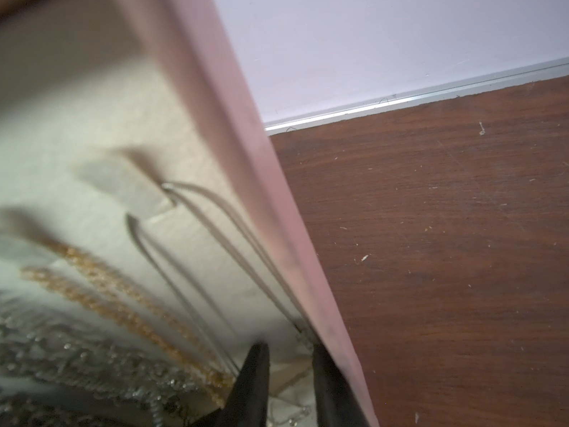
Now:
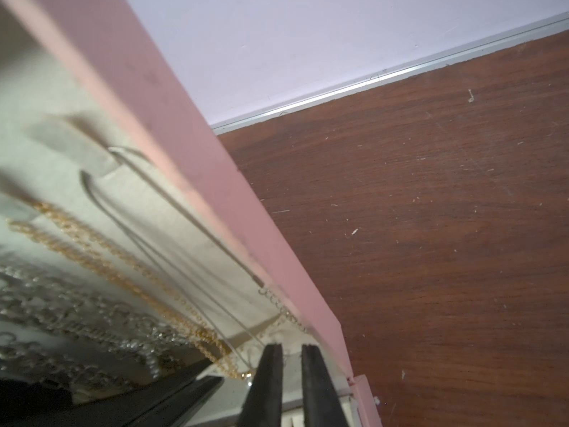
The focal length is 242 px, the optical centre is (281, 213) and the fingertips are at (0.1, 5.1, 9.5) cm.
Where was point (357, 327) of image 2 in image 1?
[367, 361]
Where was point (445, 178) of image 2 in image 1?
[458, 210]
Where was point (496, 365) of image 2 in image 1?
[515, 413]
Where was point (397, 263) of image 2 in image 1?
[409, 295]
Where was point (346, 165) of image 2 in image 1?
[356, 188]
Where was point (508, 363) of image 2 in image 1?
[528, 412]
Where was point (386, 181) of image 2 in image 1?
[397, 207]
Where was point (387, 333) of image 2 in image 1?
[399, 370]
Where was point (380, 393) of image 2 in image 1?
out of view
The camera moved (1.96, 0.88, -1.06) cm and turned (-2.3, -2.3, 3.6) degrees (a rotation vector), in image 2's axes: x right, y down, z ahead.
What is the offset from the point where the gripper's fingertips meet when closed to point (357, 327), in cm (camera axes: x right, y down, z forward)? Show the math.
In image 1: (367, 361)
Lens distortion: small
Without the rotation = (367, 361) rotated by (2.3, 2.3, -3.6) degrees = (385, 344)
Disparity in x = 385 − 357 = 28 px
Pixels from centre = 385 − 281 = 104 px
Depth = (focal length × move right − pixels from centre × move ahead) / disparity = (242 × 1.96 − 104 × (-1.06)) / 28 = (474.32 − (-110.24)) / 28 = 584.56 / 28 = 20.9 cm
Right of the camera ≈ 6.5 cm
Down from the camera ≈ 9.2 cm
From the fingertips = (right, down, depth) − fingertips = (6.5, 9.2, 20.9) − (0.1, 5.1, 9.5) = (6.4, 4.1, 11.4) cm
Between the fingers? no
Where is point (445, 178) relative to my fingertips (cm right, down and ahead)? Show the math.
In image 1: (458, 210)
Lens distortion: small
Without the rotation = (458, 210) rotated by (2.3, 2.3, -3.6) degrees = (473, 188)
Disparity in x = 473 − 445 = 28 px
Pixels from centre = 473 − 281 = 192 px
Depth = (focal length × move right − pixels from centre × move ahead) / disparity = (242 × 1.96 − 192 × (-1.06)) / 28 = (474.32 − (-203.52)) / 28 = 677.84 / 28 = 24.2 cm
Right of the camera ≈ 16.4 cm
Down from the camera ≈ -3.2 cm
From the fingertips = (right, down, depth) − fingertips = (16.4, -3.2, 24.2) − (0.1, 5.1, 9.5) = (16.3, -8.3, 14.7) cm
Between the fingers? no
